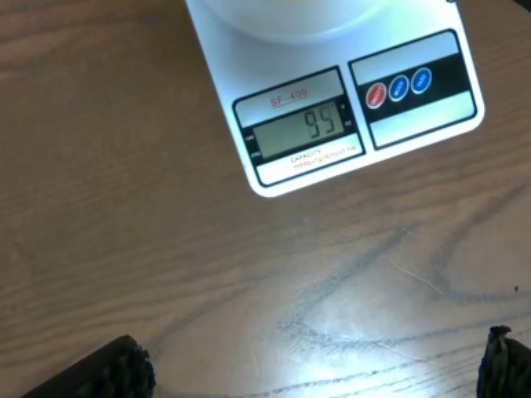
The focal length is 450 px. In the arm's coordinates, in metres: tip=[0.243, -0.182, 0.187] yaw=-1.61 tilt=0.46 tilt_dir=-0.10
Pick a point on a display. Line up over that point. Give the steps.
Display: pixel (311, 126)
Where the gripper would land: (304, 259)
Gap right in the image ≈ 0.003 m
Gap up in the image ≈ 0.083 m
Image right, in the arm's axes = (cos(yaw), sin(yaw)) = (cos(-1.61), sin(-1.61)) = (-0.039, -0.999)
Image up, in the arm's axes = (-sin(yaw), cos(yaw)) = (0.999, -0.039)
Move = gap right * image right + gap up * image up = 0.003 * (-0.039, -0.999) + 0.083 * (0.999, -0.039) = (0.083, -0.006) m
Goal = tip + move = (0.243, -0.182) + (0.083, -0.006) = (0.326, -0.188) m
Distance to move = sqrt(0.083^2 + (-0.006)^2) = 0.083 m
Already lined up (within 0.02 m)? 0.083 >= 0.02, so no
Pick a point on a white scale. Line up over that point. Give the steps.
White scale: pixel (342, 69)
Where the gripper would land: (304, 259)
Gap right in the image ≈ 0.020 m
Gap up in the image ≈ 0.116 m
Image right, in the arm's axes = (cos(yaw), sin(yaw)) = (cos(-1.61), sin(-1.61)) = (-0.039, -0.999)
Image up, in the arm's axes = (-sin(yaw), cos(yaw)) = (0.999, -0.039)
Move = gap right * image right + gap up * image up = 0.020 * (-0.039, -0.999) + 0.116 * (0.999, -0.039) = (0.115, -0.025) m
Goal = tip + move = (0.243, -0.182) + (0.115, -0.025) = (0.358, -0.207) m
Distance to move = sqrt(0.115^2 + (-0.025)^2) = 0.118 m
Already lined up (within 0.02 m)? 0.118 >= 0.02, so no
